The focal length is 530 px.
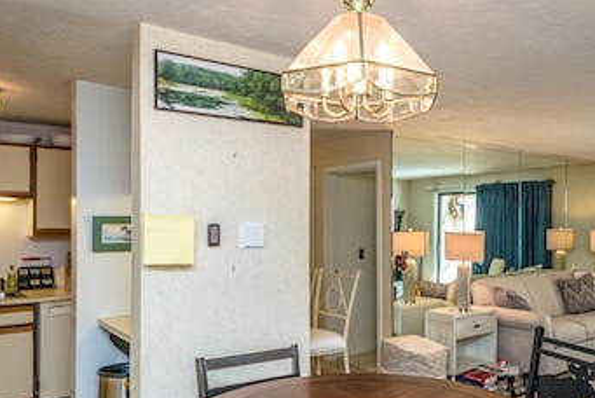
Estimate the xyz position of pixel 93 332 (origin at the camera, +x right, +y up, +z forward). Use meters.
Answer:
(-1.23, -0.83, 3.44)

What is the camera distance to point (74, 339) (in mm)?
3402

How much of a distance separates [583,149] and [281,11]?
15.6 feet

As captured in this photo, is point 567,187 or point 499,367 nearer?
point 499,367

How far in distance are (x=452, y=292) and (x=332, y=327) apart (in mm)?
1435

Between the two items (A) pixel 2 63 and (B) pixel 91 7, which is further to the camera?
(A) pixel 2 63

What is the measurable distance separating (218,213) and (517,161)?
444cm

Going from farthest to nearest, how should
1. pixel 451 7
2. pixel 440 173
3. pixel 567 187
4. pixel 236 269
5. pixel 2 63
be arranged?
pixel 567 187 > pixel 440 173 > pixel 2 63 > pixel 236 269 > pixel 451 7

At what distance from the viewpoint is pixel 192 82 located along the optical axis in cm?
254

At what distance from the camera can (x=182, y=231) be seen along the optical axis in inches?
95.2

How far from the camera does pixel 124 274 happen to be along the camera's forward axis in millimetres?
3548

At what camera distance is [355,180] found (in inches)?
230

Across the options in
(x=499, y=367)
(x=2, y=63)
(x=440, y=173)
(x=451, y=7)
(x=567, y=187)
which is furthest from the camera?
(x=567, y=187)

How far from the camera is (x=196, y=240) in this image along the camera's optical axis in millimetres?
2506

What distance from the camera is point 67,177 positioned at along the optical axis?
4.66 metres

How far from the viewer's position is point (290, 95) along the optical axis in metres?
1.76

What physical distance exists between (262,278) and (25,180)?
2.73m

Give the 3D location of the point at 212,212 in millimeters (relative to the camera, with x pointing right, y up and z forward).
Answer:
(-381, -67, 2550)

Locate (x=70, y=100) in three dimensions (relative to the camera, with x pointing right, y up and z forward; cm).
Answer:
(-147, 64, 383)

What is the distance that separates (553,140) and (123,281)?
415cm

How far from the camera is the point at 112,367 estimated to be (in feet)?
10.8

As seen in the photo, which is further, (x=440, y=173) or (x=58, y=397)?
(x=440, y=173)

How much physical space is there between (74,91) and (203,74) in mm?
1280
